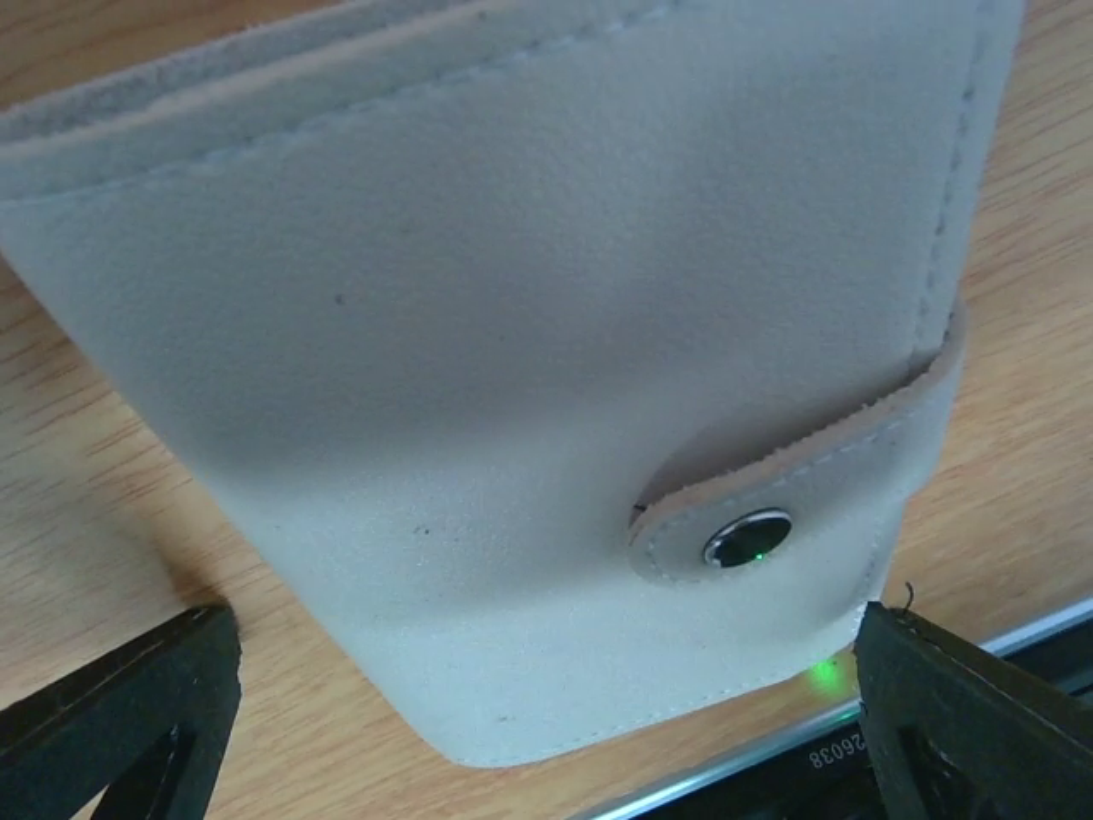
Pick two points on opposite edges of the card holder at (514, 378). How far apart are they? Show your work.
True size ≈ 8.0 cm
Edge pixels: (113, 383), (957, 383)
Size in pixels = 957 − 113 = 844 px
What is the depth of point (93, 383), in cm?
6.8
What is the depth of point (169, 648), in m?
0.079
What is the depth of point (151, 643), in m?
0.079
